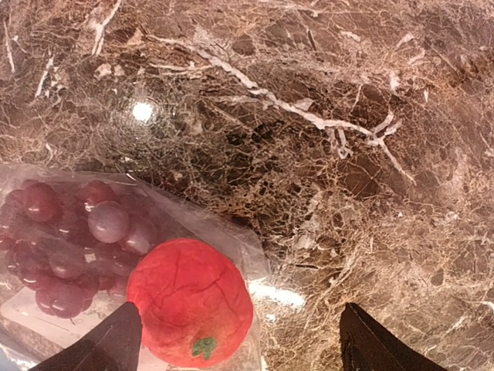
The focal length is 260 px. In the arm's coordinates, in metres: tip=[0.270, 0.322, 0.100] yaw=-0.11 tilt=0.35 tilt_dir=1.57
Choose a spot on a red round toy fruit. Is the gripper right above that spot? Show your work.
Red round toy fruit: at (189, 302)
Going straight down, the gripper lands at: (243, 280)
Error right in the image ≈ -0.026 m
Error up in the image ≈ -0.006 m
Image right, in the arm's axes = (cos(yaw), sin(yaw)) = (cos(-0.11), sin(-0.11)) = (0.994, -0.110)
Image up, in the arm's axes = (-sin(yaw), cos(yaw)) = (0.110, 0.994)
Move = error right · image right + error up · image up = -0.026 · (0.994, -0.110) + (-0.006) · (0.110, 0.994) = (-0.027, -0.003) m
Goal = tip + move = (0.270, 0.322) + (-0.027, -0.003) = (0.243, 0.319) m
Length of the move = √((-0.027)² + (-0.003)²) = 0.027 m
Lined up (within 0.02 m)? 0.027 ≥ 0.02, so no
